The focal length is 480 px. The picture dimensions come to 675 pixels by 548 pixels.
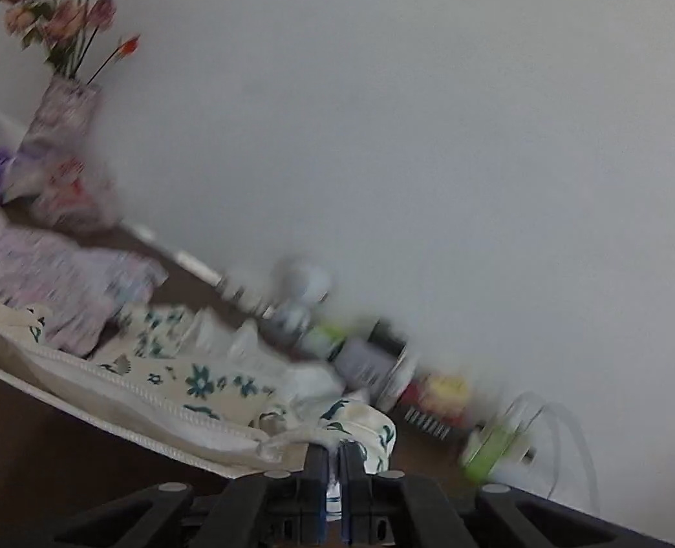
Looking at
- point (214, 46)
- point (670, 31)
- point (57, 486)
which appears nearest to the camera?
point (57, 486)

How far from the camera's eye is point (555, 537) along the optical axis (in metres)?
0.068

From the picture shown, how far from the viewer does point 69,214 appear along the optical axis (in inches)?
30.55

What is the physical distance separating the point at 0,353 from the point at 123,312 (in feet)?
1.446

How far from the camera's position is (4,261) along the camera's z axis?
0.506 meters

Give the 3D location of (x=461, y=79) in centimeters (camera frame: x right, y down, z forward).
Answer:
(20.7, -33.5, 75.7)

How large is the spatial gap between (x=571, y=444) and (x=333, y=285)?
1.660ft

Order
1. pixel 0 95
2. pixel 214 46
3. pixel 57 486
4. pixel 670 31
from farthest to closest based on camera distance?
1. pixel 0 95
2. pixel 214 46
3. pixel 670 31
4. pixel 57 486

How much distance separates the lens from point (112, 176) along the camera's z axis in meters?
0.962

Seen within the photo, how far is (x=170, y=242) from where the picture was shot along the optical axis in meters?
0.936

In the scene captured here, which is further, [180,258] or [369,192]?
[180,258]

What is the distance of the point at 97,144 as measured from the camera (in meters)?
0.974

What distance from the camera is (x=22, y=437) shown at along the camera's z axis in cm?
32.6

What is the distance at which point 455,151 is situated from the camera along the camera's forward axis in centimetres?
77.0

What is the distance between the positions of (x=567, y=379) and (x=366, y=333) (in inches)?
14.15

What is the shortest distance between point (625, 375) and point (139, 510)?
82.8 centimetres

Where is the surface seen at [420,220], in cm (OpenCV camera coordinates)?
(13.7, -9.1, 79.5)

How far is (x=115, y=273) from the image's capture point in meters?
0.626

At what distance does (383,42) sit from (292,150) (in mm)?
256

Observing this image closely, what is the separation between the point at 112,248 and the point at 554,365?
81.1cm

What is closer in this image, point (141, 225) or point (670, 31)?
point (670, 31)

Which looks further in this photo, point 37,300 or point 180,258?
point 180,258

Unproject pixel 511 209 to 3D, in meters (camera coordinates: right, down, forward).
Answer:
(0.282, -0.111, 0.750)
